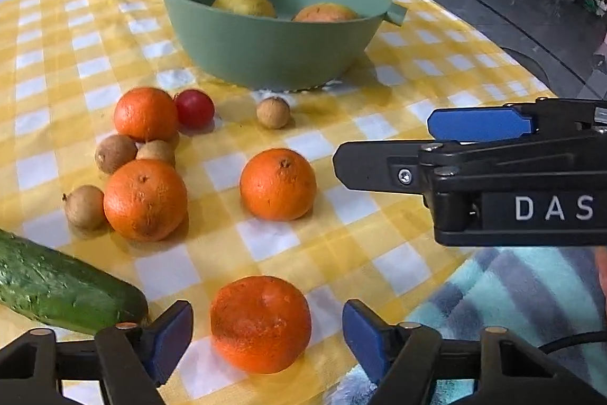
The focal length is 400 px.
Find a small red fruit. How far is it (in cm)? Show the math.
Pixel: (194, 108)
Edges: (190, 89), (200, 129)
Apparent size = √((200 − 190)² + (129 − 89)²) = 41 px
Physical size ≈ 2.9 cm
Depth = focal length × physical size / apparent size = 400 × 2.9 / 41 = 28.3 cm
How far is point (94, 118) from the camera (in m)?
0.274
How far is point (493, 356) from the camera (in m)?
0.077
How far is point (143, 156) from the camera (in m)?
0.228
